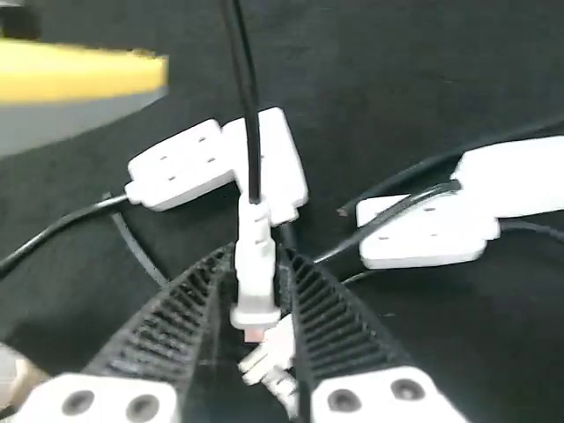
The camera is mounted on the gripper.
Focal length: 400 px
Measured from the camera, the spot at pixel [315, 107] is 0.21 m away.
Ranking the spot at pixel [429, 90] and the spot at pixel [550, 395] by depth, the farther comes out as the spot at pixel [429, 90].
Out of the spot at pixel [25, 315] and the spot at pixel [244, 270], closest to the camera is the spot at pixel [244, 270].
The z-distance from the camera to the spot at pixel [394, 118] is 0.20 m.
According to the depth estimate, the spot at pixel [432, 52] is 0.21 m from the camera.
